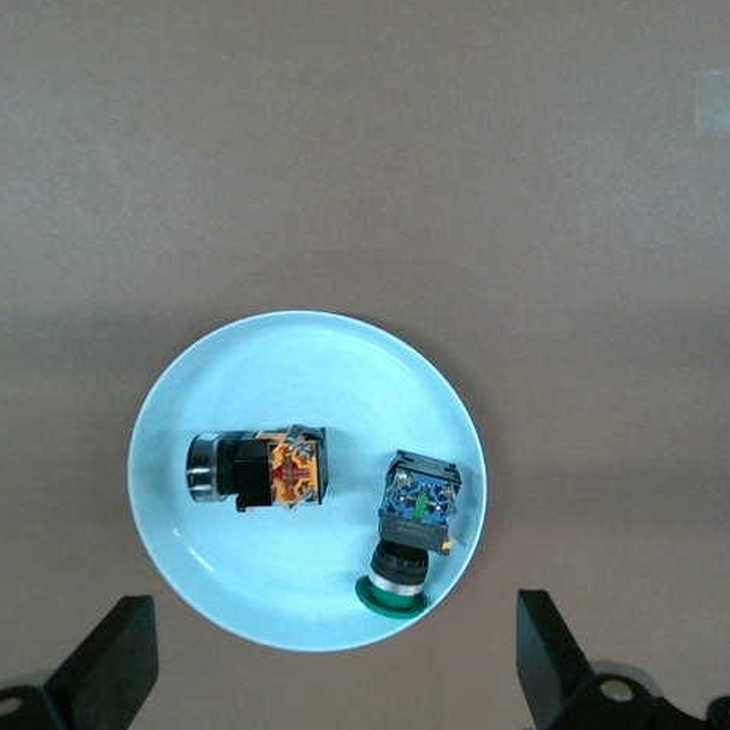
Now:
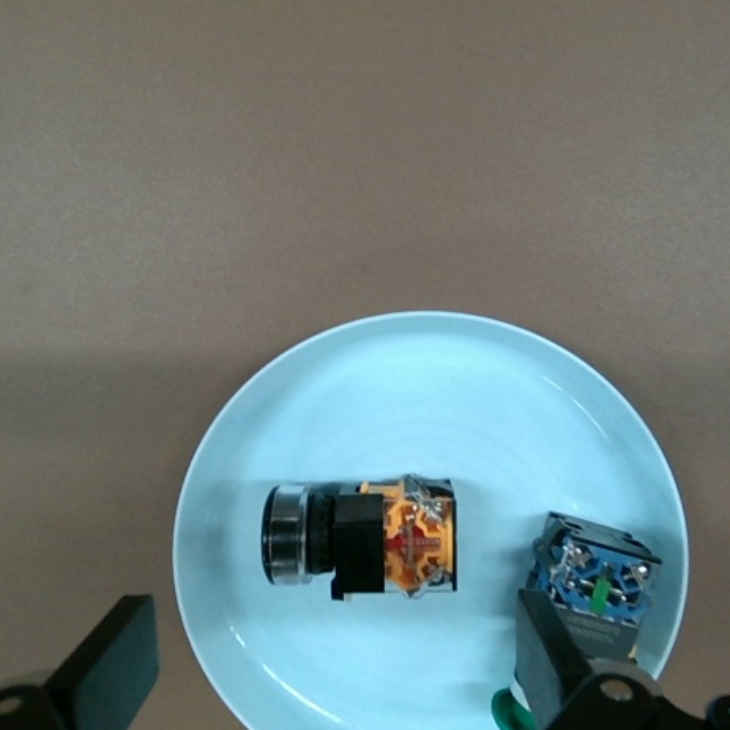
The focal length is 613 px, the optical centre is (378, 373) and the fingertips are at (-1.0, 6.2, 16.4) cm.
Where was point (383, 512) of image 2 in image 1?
[268, 451]
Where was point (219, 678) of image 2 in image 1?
[167, 568]
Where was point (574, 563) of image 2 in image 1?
[402, 484]
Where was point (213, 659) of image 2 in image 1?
[161, 555]
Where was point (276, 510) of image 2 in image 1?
[196, 451]
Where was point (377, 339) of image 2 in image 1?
[268, 329]
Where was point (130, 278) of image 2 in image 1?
[87, 285]
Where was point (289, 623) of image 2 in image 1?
[215, 528]
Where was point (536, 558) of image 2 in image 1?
[385, 482]
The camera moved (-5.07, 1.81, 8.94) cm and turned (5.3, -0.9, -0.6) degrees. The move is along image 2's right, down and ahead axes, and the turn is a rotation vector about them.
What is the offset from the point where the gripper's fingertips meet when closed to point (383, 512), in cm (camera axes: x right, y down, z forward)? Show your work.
Same point in image 1: (268, 451)
Lens distortion: small
With the camera's turn undone = (268, 451) rotated by (-5.3, 0.9, 0.6) degrees = (275, 508)
Parallax in x = 275 − 383 = -108 px
Pixels from centre = 275 − 378 = -103 px
Depth = (focal length × move right − pixels from centre × move ahead) ÷ parallax = (613 × (-5.07) − (-103) × 8.94) ÷ (-108) = (-3107.91 − (-920.82)) ÷ (-108) = -2187.09 ÷ (-108) = 20.3 cm
Right of the camera = (x − centre x) × depth ÷ focal length = (383 − 378) × 20.3 ÷ 613 = 0.2 cm
Down from the camera = (y − centre y) × depth ÷ focal length = (512 − 373) × 20.3 ÷ 613 = 4.6 cm
From the fingertips = (right, down, depth) − fingertips = (0.2, 4.6, 20.3) − (-1.0, 6.2, 16.4) = (1.2, -1.6, 3.9) cm
Between the fingers? no
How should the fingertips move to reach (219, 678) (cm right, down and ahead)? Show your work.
Same point in image 1: (167, 568)
Lens distortion: small
With the camera's turn undone = (167, 568) rotated by (-5.3, 0.9, 0.6) degrees = (168, 629)
Parallax in x = 168 − 219 = -51 px
Pixels from centre = 168 − 378 = -210 px
Depth = (focal length × move right − pixels from centre × move ahead) ÷ parallax = (613 × (-5.07) − (-210) × 8.94) ÷ (-51) = (-3107.91 − (-1877.4)) ÷ (-51) = -1230.51 ÷ (-51) = 24.1 cm
Right of the camera = (x − centre x) × depth ÷ focal length = (219 − 378) × 24.1 ÷ 613 = -6.3 cm
Down from the camera = (y − centre y) × depth ÷ focal length = (678 − 373) × 24.1 ÷ 613 = 12.0 cm
From the fingertips = (right, down, depth) − fingertips = (-6.3, 12.0, 24.1) − (-1.0, 6.2, 16.4) = (-5.3, 5.8, 7.7) cm
Between the fingers? no
